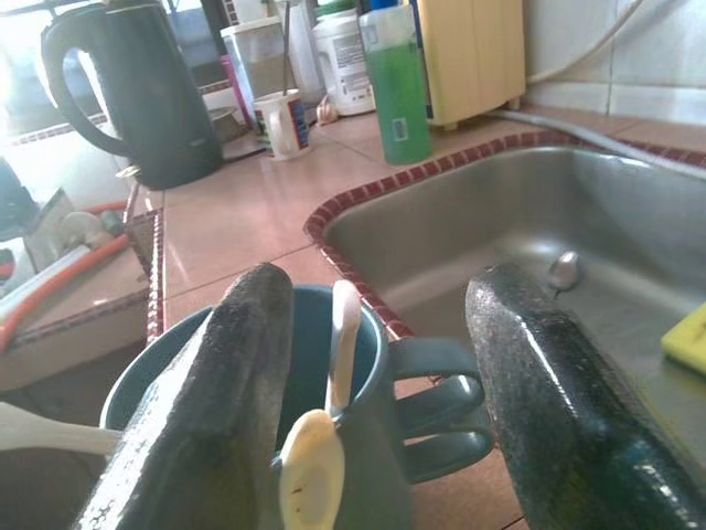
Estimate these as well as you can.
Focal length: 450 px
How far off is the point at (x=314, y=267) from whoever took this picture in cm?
37.6 centimetres

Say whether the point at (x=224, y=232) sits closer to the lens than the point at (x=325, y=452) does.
no

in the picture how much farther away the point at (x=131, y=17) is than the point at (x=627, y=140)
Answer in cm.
14.3 centimetres

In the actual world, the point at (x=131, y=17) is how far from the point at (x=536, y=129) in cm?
57.1 centimetres

